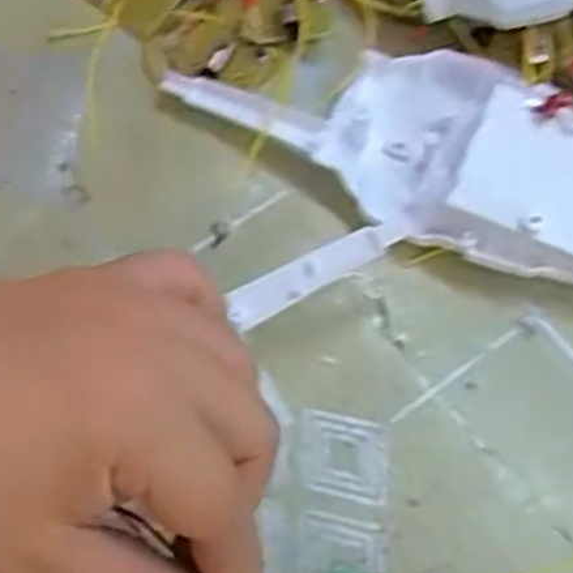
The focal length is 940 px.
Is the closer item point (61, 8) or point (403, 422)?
point (403, 422)

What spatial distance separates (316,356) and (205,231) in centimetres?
5.6

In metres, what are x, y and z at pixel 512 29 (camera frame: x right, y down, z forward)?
(0.075, -0.086, 0.326)

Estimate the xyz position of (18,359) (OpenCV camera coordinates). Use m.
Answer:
(-0.057, 0.016, 0.195)

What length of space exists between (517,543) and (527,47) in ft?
0.544

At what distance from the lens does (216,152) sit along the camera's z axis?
320 millimetres

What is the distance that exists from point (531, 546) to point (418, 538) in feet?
0.107

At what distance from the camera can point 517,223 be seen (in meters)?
0.295

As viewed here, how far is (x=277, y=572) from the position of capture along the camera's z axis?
0.869 ft

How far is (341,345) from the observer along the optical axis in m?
0.297

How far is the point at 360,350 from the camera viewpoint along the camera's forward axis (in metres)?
0.297

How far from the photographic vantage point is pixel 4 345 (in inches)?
7.78

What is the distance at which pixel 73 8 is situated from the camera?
0.342 metres

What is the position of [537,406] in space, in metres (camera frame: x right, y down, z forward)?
(0.077, 0.037, 0.295)

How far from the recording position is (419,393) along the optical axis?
29.3 centimetres

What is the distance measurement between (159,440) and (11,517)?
0.116 ft

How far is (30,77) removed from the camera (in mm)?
330

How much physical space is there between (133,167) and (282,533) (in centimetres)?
13.2
